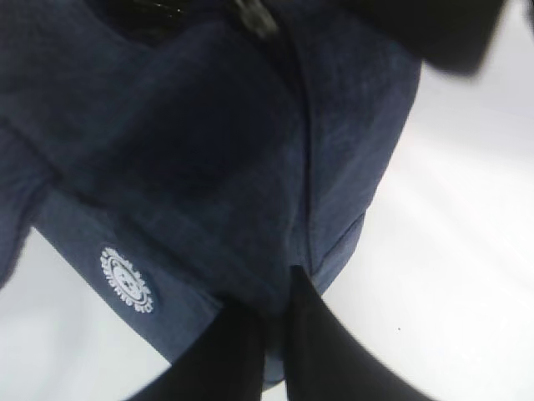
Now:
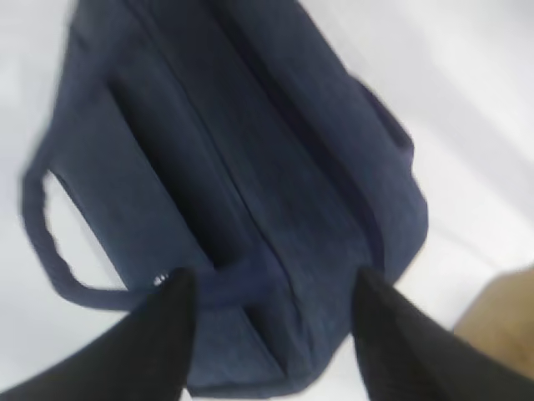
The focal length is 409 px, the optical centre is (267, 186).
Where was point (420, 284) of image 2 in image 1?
[516, 291]
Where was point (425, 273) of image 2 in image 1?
[519, 275]
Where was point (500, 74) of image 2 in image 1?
out of view
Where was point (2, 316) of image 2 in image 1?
out of view
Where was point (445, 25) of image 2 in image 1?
out of view
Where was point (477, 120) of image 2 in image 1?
out of view
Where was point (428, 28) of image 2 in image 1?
out of view
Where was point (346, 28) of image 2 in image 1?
out of view
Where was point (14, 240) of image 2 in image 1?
out of view
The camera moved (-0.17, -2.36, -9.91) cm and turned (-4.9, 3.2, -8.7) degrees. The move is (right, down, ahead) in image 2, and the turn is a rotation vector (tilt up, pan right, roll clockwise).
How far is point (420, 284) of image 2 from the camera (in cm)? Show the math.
In image 1: (516, 291)
Lens distortion: small
Corrected for the turn = (516, 291) rotated by (4.9, -3.2, 8.7) degrees = (466, 285)
Parallax in x = 466 - 420 = 46 px
Pixels from centre = 466 - 267 = 199 px
Depth = (focal length · move right - pixels from centre · move ahead) / parallax = (409 · (-0.17) - 199 · (-9.91)) / 46 = (-69.53 - (-1972.09)) / 46 = 1902.56 / 46 = 41.4 cm
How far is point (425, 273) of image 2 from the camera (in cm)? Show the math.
In image 1: (519, 275)
Lens distortion: small
Corrected for the turn = (519, 275) rotated by (4.9, -3.2, 8.7) degrees = (472, 270)
Parallax in x = 472 - 425 = 47 px
Pixels from centre = 472 - 267 = 205 px
Depth = (focal length · move right - pixels from centre · move ahead) / parallax = (409 · (-0.17) - 205 · (-9.91)) / 47 = (-69.53 - (-2031.55)) / 47 = 1962.02 / 47 = 41.7 cm
